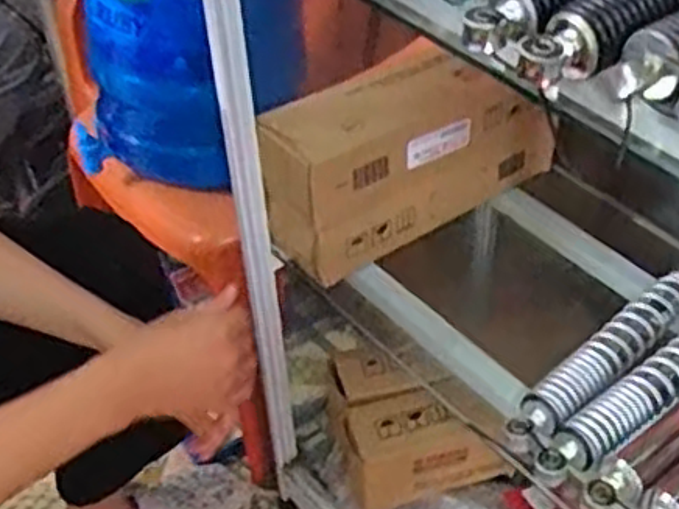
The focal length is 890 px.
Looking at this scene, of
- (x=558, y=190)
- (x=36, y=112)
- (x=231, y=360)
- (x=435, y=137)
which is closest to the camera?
(x=231, y=360)

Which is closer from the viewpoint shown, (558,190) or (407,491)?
(407,491)

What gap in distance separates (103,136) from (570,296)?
2.158ft

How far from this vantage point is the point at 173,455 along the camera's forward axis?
133.1 centimetres

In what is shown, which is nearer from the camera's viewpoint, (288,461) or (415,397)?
(415,397)

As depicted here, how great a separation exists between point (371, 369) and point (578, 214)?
38.0cm

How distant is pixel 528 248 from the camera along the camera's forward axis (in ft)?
4.094

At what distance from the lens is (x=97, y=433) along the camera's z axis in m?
0.676

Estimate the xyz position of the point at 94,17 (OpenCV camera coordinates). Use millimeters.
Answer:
(-269, -262, 1060)

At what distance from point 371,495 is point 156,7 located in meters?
0.575

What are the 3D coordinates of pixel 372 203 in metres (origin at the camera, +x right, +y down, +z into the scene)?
(0.035, -0.051, 0.898)

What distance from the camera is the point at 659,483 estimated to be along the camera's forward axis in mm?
690

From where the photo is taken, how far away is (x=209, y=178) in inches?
45.22

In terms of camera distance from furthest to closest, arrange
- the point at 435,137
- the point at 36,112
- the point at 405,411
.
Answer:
the point at 36,112
the point at 405,411
the point at 435,137

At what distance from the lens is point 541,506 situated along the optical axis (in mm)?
1027

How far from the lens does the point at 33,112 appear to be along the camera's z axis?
5.348 ft

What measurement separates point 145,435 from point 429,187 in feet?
1.569

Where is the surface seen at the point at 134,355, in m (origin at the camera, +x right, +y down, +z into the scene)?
(-0.149, 0.076, 0.680)

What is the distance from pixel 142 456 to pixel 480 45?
2.518 ft

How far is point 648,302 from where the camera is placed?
2.765ft

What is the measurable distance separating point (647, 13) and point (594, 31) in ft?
0.146

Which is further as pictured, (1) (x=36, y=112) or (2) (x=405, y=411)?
(1) (x=36, y=112)

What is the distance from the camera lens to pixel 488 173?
99.1cm
